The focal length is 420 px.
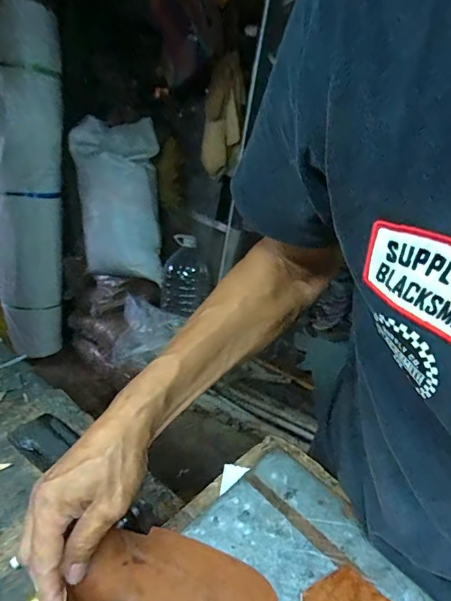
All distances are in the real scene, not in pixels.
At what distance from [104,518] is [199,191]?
5.853 ft

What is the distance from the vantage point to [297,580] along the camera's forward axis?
1.034 feet

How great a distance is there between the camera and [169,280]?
1.700m

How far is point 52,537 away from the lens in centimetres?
27.4

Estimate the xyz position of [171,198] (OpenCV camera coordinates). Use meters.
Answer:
(-0.237, -0.445, 1.900)

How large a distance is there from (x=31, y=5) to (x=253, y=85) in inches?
28.71

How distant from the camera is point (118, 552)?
12.65 inches

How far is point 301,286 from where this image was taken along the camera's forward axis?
1.342 feet

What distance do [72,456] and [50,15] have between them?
1.615 m

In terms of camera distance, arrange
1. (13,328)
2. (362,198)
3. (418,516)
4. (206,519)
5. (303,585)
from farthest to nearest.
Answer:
(13,328) > (206,519) > (303,585) > (418,516) > (362,198)

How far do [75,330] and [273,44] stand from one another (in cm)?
141.3

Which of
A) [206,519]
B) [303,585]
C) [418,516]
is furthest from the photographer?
[206,519]

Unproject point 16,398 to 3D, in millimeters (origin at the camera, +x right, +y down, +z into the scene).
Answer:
(-277, 130, 550)

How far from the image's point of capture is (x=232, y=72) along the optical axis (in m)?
1.478

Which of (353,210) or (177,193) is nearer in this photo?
(353,210)

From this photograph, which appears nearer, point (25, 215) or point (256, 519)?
point (256, 519)

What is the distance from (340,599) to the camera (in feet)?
0.984

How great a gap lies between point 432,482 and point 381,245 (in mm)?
163

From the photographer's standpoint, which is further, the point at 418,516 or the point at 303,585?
the point at 303,585

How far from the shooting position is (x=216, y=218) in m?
1.723

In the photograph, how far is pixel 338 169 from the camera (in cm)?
21.6

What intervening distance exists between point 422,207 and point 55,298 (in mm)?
1940

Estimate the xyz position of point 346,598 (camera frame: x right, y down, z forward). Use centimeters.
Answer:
(9.4, 23.1, 30.1)
